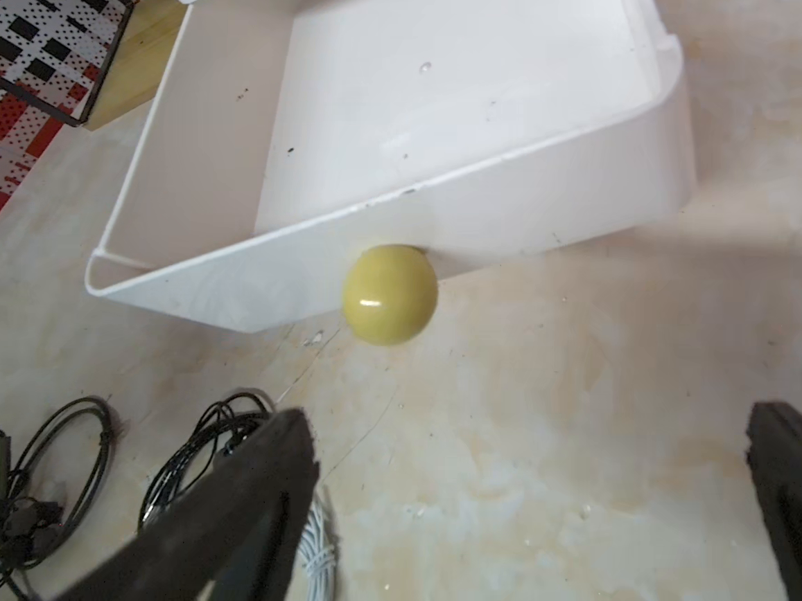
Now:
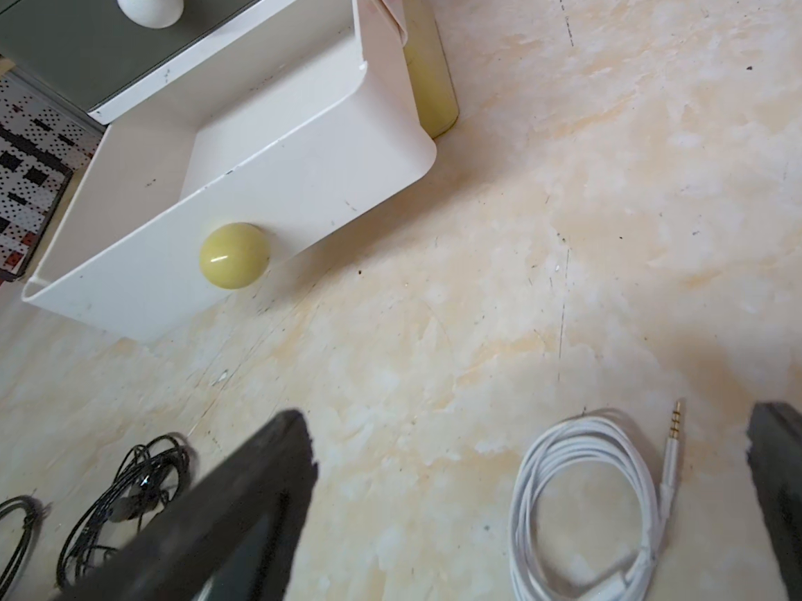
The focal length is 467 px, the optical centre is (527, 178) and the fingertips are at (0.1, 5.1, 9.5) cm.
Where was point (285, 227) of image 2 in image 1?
[458, 251]
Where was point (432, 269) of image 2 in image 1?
[603, 290]
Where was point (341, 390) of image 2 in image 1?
[475, 423]
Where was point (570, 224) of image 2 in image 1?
out of view
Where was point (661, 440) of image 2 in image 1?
out of view
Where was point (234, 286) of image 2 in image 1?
[382, 341]
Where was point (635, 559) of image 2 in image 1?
out of view
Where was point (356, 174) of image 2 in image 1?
[588, 208]
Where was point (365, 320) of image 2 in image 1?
[506, 331]
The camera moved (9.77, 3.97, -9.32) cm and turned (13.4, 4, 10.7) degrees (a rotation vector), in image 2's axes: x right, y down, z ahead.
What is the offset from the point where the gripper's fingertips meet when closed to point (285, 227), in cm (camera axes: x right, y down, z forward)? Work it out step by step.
Match in image 1: (458, 251)
Lens distortion: small
Corrected for the turn = (458, 251) rotated by (-13.4, -4, -10.7) degrees = (445, 387)
Disparity in x = 445 - 285 = 160 px
Pixels from centre = 445 - 527 = -82 px
Depth = (focal length · move right - pixels from centre · move ahead) / disparity = (467 · 9.77 - (-82) · (-9.32)) / 160 = (4562.59 - 764.24) / 160 = 3798.35 / 160 = 23.7 cm
Right of the camera ≈ -12.3 cm
Down from the camera ≈ 2.3 cm
From the fingertips = (right, down, depth) - fingertips = (-12.3, 2.3, 23.7) - (0.1, 5.1, 9.5) = (-12.4, -2.8, 14.2) cm
Between the fingers? no
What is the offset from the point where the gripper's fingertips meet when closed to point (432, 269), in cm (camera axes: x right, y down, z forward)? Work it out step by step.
Match in image 1: (603, 290)
Lens distortion: small
Corrected for the turn = (603, 290) rotated by (-13.4, -4, -10.7) degrees = (606, 397)
Disparity in x = 606 - 432 = 174 px
Pixels from centre = 606 - 527 = 79 px
Depth = (focal length · move right - pixels from centre · move ahead) / disparity = (467 · 9.77 - 79 · (-9.32)) / 174 = (4562.59 - (-736.28)) / 174 = 5298.87 / 174 = 30.5 cm
Right of the camera ≈ -6.2 cm
Down from the camera ≈ 5.5 cm
From the fingertips = (right, down, depth) - fingertips = (-6.2, 5.5, 30.5) - (0.1, 5.1, 9.5) = (-6.3, 0.4, 21.0) cm
Between the fingers? no
